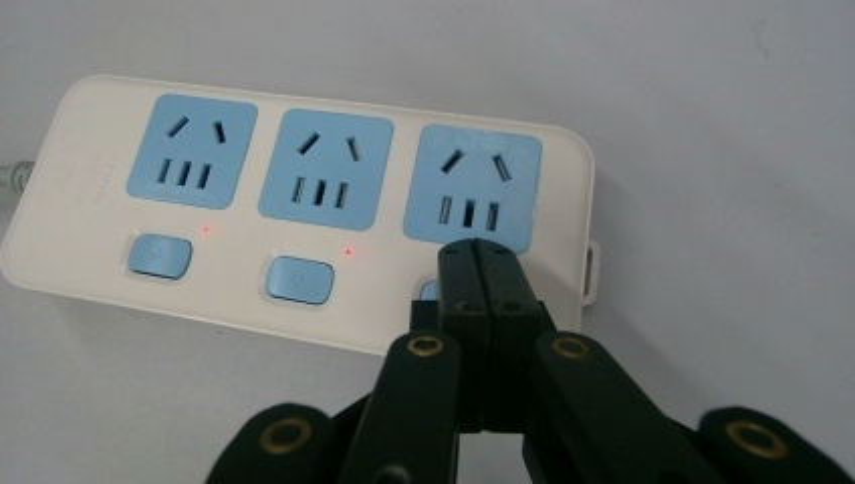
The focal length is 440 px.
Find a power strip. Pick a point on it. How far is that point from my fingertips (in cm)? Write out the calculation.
Where the fingertips would meet: pixel (461, 267), depth ≈ 11.2 cm
Power strip: pixel (251, 210), depth ≈ 12.2 cm
Ahead = object depth - fingertip depth = 12.2 - 11.2 = 1.0 cm
Right of the fingertips ≈ -5.8 cm
Down from the fingertips ≈ -1.5 cm
Straight-line distance = √(ahead² + right² + down²) = √(1.0² + (-5.8)² + (-1.5)²) = 6.1 cm
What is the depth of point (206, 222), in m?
0.123
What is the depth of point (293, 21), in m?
0.172
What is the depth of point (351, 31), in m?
0.169
